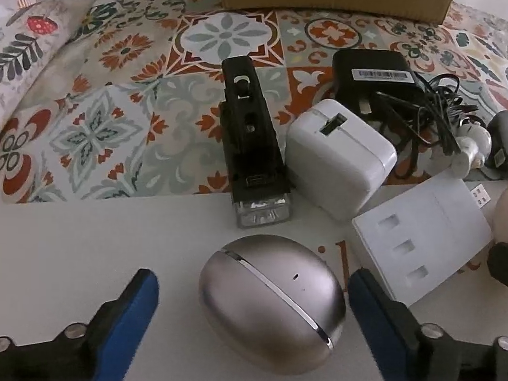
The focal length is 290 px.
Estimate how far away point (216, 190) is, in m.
0.155
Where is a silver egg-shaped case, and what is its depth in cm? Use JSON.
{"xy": [273, 303], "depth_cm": 10.1}
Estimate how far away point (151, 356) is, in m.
0.118
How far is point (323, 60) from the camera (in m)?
0.199
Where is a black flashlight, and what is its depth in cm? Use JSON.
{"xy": [252, 140], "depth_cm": 12.6}
